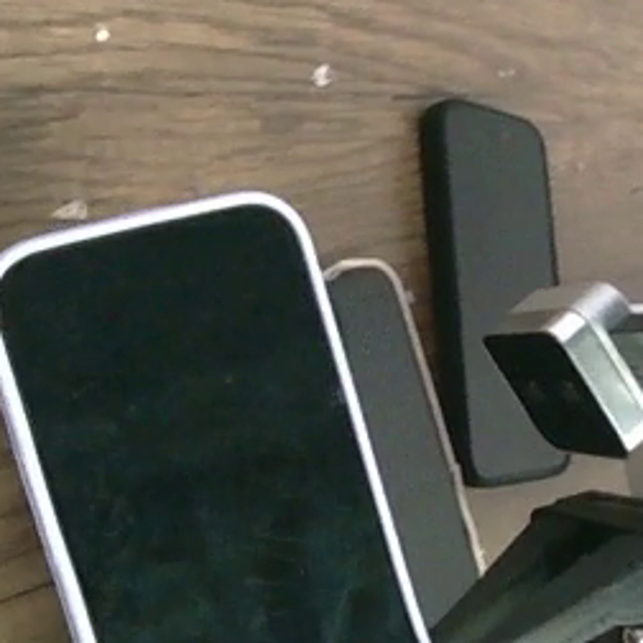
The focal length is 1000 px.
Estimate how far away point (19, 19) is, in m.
0.261
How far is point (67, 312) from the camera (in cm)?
19.8
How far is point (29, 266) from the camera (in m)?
0.196
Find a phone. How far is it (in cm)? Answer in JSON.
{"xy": [164, 350], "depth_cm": 20.7}
